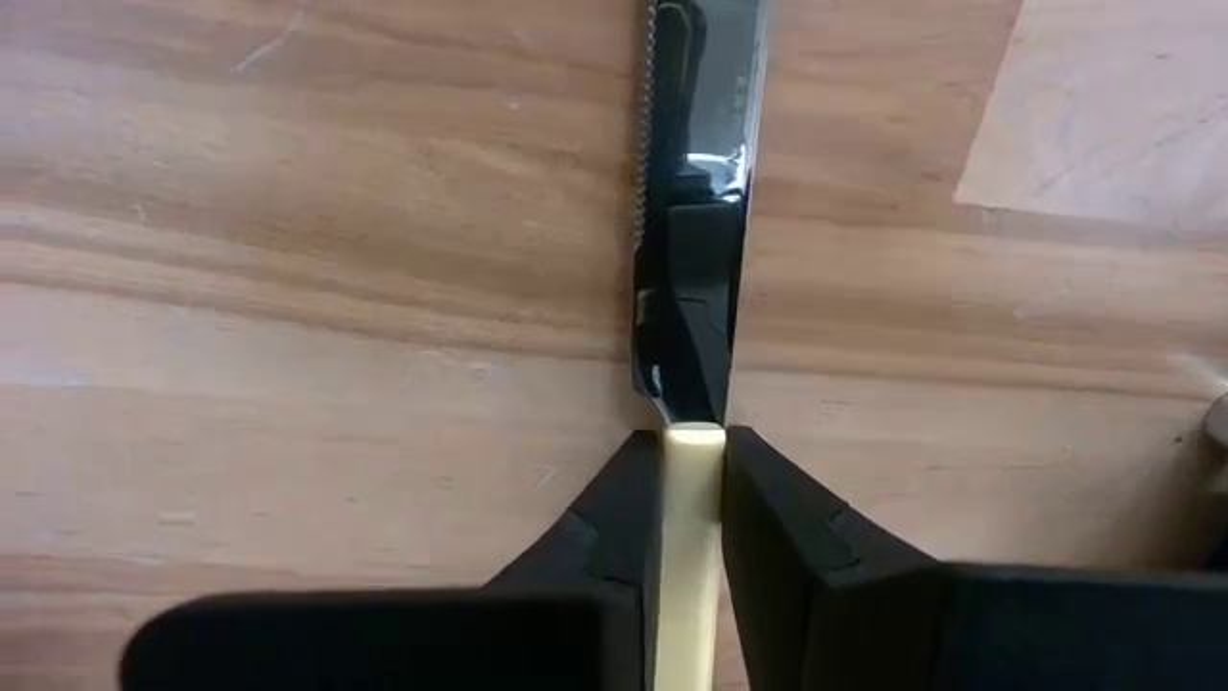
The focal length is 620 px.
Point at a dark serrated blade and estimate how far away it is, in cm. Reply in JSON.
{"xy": [705, 60], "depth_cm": 8.2}
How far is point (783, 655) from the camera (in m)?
0.068
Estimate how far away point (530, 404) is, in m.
0.105
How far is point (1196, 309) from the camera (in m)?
0.106
